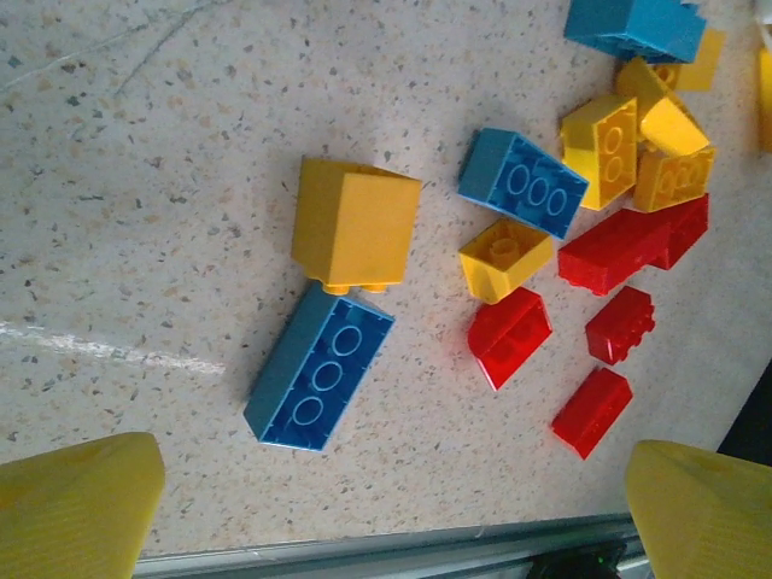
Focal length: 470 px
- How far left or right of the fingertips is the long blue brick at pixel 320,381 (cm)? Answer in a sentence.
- The sideways correction needed to align the end effector with the long blue brick at pixel 320,381 is 2.9 cm left.
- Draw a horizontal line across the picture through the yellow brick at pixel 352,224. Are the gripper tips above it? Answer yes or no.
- No.
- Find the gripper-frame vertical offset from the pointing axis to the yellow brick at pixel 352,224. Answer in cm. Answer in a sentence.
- The up/down move of the end effector in its own frame that lines it up with the yellow brick at pixel 352,224 is 2.1 cm up.
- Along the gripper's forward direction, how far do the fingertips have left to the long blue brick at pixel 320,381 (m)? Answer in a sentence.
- The approach-axis offset between the TCP and the long blue brick at pixel 320,381 is 0.083 m.
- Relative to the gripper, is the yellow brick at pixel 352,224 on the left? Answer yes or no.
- Yes
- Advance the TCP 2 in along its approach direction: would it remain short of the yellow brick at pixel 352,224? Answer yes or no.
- Yes
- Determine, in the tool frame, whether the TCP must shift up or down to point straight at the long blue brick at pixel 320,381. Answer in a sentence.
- In the gripper's frame, the vertical direction toward the long blue brick at pixel 320,381 is down.
